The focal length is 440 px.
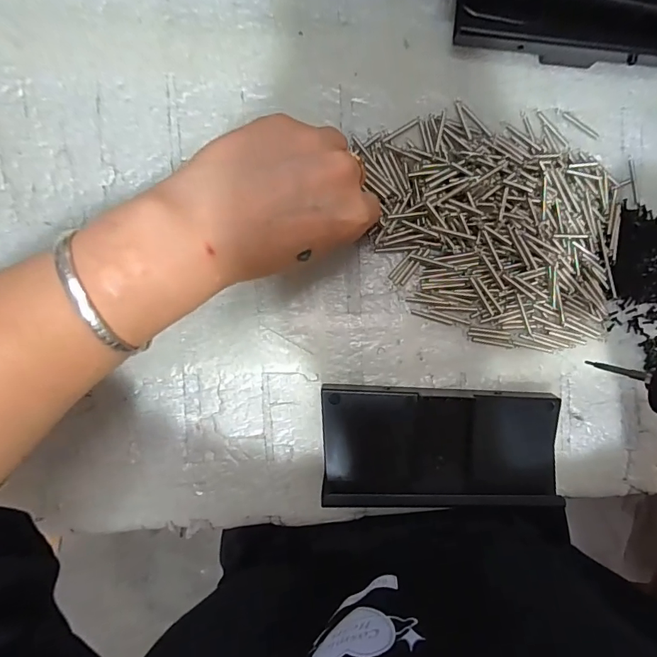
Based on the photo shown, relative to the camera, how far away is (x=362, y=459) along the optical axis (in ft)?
0.943

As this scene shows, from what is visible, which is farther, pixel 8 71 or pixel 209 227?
pixel 8 71

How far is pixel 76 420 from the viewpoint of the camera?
0.310 meters

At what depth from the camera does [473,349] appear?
1.020 ft

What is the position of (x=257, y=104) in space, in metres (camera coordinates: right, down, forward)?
(-0.042, -0.142, 0.327)

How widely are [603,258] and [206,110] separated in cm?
28.8

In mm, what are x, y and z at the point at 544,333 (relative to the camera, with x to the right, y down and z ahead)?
(159, 5, 308)

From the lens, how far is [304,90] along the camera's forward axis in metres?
0.327

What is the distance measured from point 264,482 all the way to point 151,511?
0.256 feet

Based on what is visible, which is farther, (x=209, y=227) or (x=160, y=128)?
(x=160, y=128)

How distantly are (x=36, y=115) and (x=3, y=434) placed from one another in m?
0.221

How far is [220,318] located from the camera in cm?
31.6

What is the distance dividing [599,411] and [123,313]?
1.026 ft

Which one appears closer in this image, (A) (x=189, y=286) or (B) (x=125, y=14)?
(A) (x=189, y=286)

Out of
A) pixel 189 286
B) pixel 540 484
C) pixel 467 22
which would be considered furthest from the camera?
pixel 467 22

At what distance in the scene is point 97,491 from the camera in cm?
30.5

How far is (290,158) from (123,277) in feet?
0.304

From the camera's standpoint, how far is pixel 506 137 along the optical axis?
32.1 cm

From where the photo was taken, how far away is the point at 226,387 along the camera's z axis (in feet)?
1.025

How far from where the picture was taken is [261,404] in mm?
311

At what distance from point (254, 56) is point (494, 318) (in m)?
0.233

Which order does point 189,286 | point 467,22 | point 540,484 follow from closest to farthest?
point 189,286 → point 540,484 → point 467,22

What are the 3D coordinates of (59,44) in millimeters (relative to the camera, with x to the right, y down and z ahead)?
(-160, -168, 331)
